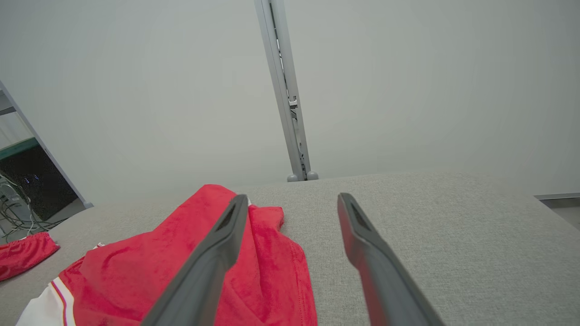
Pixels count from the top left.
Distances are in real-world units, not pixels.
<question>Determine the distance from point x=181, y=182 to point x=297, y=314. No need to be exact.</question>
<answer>31 inches</answer>
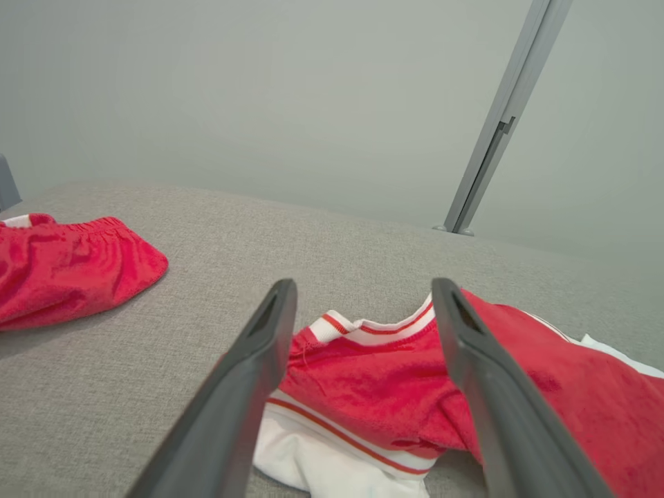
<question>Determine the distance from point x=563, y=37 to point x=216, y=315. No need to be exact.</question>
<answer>29 inches</answer>
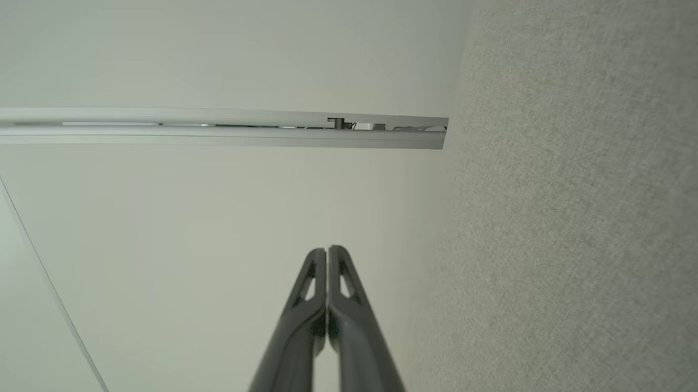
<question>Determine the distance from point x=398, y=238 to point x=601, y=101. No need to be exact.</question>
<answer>25 inches</answer>
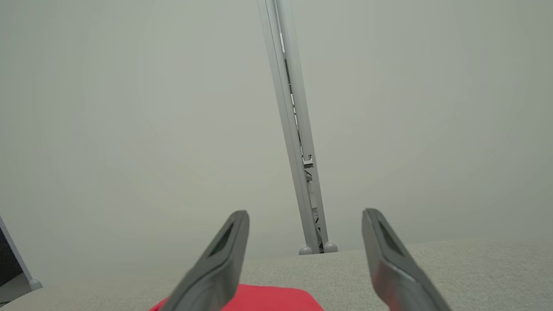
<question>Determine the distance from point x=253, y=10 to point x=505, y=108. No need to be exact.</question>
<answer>25 inches</answer>
